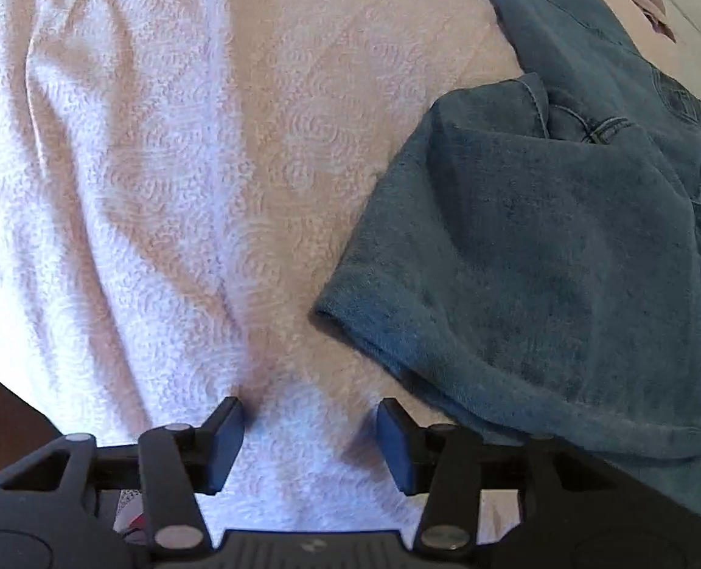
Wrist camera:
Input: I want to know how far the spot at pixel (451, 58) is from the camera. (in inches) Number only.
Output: 9.5
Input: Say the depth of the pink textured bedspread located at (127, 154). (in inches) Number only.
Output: 6.1
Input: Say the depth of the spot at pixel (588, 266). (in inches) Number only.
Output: 7.7
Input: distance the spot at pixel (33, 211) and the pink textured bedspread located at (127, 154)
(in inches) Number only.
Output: 1.7
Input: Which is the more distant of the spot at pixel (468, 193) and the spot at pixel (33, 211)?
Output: spot at pixel (468, 193)
